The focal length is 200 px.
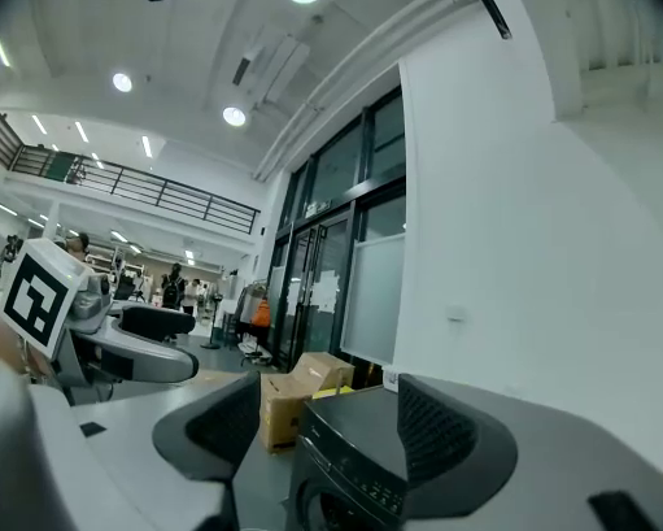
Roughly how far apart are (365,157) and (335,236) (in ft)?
4.034

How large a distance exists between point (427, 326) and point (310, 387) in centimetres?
104.2

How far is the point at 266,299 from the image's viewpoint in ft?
11.345

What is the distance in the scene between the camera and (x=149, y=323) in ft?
0.573

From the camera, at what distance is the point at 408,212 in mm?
1397

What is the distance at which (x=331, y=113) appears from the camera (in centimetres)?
316.6

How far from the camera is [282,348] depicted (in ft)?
10.239

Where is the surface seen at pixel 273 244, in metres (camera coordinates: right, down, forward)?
(-1.337, -0.487, 4.379)

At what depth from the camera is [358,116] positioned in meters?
3.035

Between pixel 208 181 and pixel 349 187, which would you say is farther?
pixel 208 181

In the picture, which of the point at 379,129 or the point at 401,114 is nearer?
the point at 401,114

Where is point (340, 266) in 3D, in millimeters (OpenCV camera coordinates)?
(112, 14, 2400)

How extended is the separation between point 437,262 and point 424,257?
0.101 m

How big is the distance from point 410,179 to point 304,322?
2189 mm

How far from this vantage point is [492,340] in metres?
0.787

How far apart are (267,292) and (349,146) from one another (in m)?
3.232

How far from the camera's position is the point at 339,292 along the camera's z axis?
220.6 centimetres

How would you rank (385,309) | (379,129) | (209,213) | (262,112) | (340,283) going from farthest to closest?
(209,213) → (262,112) → (379,129) → (340,283) → (385,309)

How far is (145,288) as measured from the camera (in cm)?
436.3

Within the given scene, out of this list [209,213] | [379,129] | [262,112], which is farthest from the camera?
[209,213]

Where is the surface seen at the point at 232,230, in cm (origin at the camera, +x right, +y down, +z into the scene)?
(-247.9, -91.1, 460.7)

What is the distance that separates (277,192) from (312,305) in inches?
125.35

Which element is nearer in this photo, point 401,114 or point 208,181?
point 401,114
